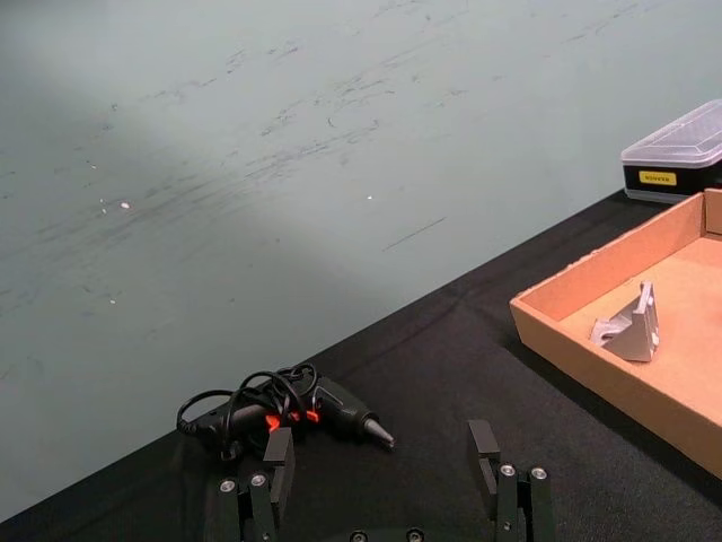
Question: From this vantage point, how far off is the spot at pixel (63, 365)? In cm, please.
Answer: 64.2

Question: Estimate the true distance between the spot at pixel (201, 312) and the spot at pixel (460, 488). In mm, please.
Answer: 522

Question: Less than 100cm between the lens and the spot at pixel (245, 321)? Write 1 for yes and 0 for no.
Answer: 1

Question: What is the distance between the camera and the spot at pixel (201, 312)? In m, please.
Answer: 0.678

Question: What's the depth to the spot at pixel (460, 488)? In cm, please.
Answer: 25.7

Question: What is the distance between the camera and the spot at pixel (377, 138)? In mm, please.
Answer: 675

